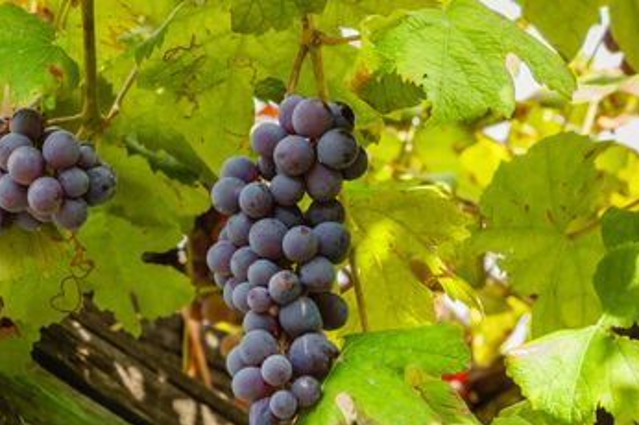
Checking the green grape leaf seen at (547,228) against the grape bunch seen at (285,254), the one with less depth is the grape bunch.
